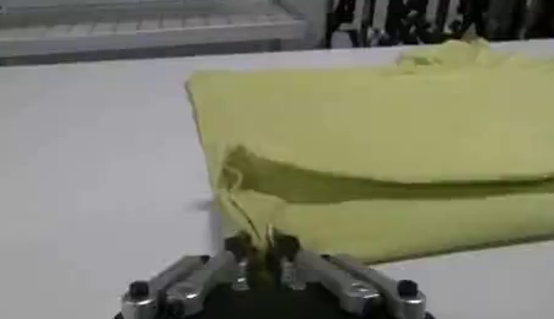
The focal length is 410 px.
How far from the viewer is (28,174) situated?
25.3 cm

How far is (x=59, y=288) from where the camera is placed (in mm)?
179

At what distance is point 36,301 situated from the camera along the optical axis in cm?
17.3

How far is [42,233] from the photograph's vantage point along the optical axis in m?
0.208

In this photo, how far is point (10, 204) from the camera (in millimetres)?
227
